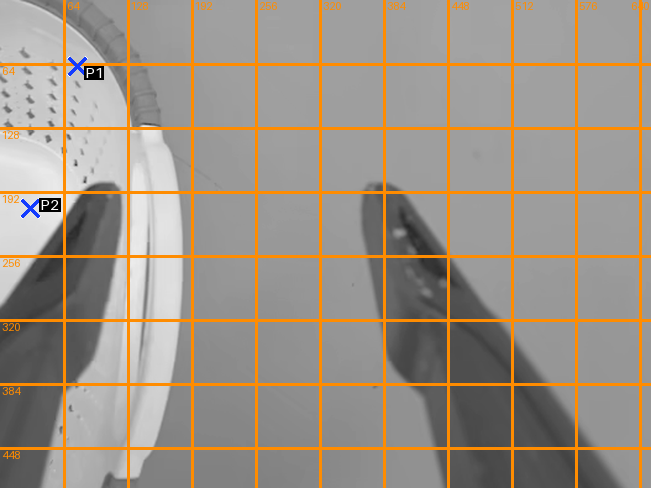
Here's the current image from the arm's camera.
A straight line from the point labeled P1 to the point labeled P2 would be 5.1 inches long.
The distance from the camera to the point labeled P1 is 9.9 inches.
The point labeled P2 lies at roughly 13.6 inches from the camera.
